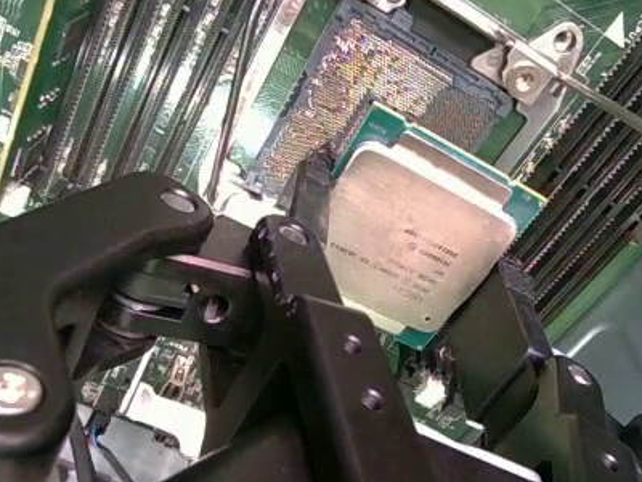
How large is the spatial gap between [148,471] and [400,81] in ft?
0.645

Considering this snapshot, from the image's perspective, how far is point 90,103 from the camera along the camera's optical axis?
0.566 feet

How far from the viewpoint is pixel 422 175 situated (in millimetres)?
137

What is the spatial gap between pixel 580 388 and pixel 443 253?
4.5 cm

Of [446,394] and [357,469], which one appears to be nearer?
[357,469]

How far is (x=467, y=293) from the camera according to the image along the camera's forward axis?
0.151 metres

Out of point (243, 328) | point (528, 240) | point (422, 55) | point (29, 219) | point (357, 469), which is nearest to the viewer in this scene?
point (357, 469)

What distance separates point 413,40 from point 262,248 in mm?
78

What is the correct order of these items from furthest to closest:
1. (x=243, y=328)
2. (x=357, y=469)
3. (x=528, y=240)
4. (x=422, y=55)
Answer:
(x=528, y=240), (x=422, y=55), (x=243, y=328), (x=357, y=469)

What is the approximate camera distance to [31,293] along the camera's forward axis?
0.075 meters

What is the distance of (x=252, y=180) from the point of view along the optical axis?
18.1 cm

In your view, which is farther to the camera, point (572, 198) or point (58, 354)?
point (572, 198)

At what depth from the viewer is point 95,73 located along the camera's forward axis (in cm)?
16.8

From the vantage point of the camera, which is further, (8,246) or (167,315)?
(167,315)

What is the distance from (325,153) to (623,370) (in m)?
0.108

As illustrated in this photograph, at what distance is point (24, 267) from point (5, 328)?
0.012 m

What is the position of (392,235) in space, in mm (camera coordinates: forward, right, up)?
(145, 16, 1)

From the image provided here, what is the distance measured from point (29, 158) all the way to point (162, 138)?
3.4 cm

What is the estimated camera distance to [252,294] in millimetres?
109

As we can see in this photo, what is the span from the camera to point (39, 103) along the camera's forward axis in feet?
0.503

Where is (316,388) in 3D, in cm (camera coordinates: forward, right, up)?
(7.7, 0.0, -1.8)

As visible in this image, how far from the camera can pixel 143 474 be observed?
270 millimetres

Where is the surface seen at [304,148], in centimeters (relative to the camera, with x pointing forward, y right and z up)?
(17.6, -0.4, 2.5)
